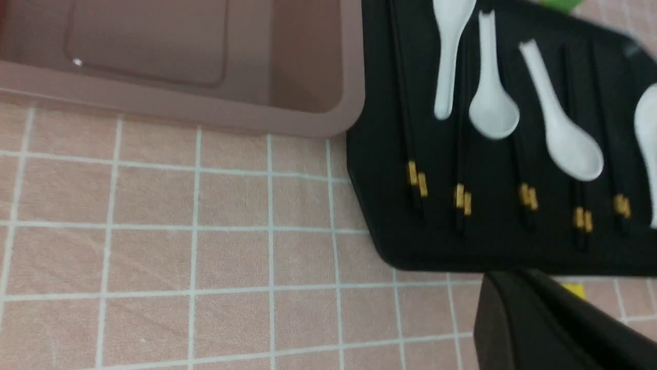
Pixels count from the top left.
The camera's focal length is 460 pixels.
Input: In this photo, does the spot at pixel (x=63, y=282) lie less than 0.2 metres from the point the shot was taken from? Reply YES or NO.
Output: NO
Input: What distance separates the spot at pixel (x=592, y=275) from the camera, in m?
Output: 0.414
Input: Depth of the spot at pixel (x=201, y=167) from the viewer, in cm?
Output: 30.0
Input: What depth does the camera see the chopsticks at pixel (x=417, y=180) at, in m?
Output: 0.363
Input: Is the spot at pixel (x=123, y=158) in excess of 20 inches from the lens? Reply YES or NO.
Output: NO
